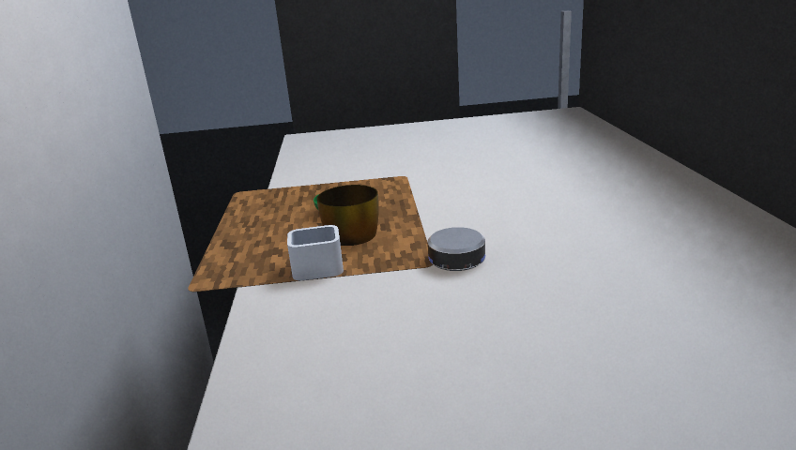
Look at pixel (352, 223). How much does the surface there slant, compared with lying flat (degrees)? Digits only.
85
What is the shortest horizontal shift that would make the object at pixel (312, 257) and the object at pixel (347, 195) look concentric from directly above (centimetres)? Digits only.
12.2
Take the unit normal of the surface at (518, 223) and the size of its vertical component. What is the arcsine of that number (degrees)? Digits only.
90
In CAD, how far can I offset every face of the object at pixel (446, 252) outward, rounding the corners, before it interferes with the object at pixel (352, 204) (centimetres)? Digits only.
11.0
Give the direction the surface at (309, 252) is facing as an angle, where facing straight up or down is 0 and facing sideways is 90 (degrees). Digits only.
90
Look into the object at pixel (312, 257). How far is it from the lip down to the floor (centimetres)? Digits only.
4.9
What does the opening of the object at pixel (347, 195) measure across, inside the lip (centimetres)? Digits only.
9.6
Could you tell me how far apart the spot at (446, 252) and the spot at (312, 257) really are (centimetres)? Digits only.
19.2
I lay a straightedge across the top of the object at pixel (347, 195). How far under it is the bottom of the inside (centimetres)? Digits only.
6.9
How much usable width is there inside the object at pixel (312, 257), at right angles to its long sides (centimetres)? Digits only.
5.3
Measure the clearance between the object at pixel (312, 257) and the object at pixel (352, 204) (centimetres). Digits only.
3.2
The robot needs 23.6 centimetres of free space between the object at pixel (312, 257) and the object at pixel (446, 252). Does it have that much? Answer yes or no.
no
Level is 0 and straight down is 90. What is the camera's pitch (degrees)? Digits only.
23
